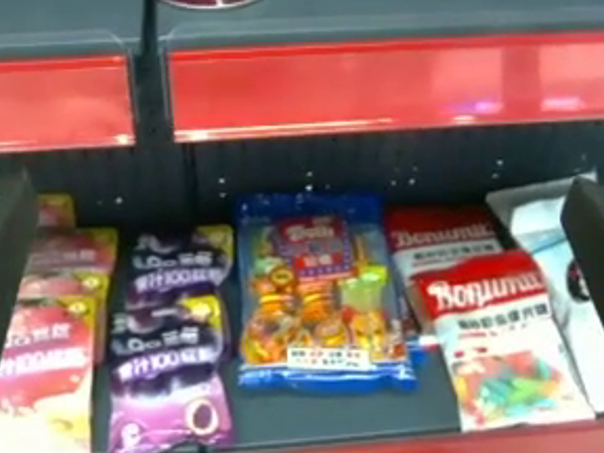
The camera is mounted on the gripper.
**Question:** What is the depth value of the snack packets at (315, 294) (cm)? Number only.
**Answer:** 68.3

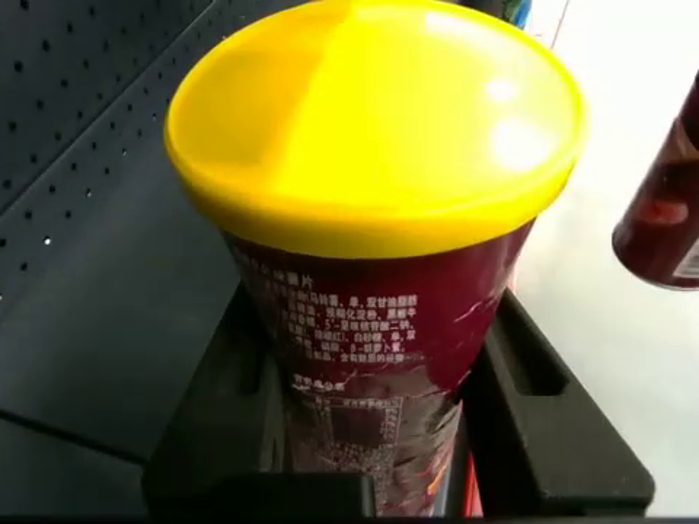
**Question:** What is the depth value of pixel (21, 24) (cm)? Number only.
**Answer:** 29.2

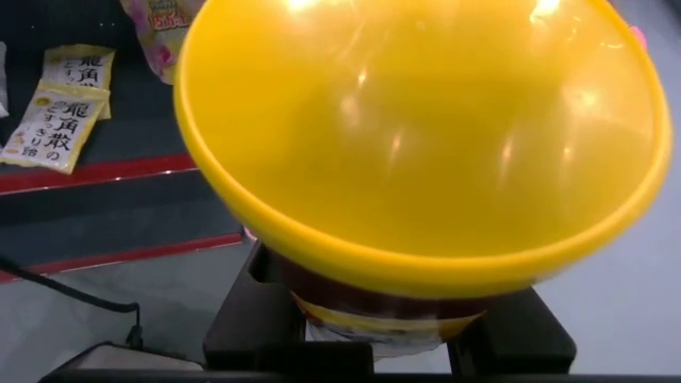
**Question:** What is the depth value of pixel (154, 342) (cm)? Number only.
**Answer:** 102.5

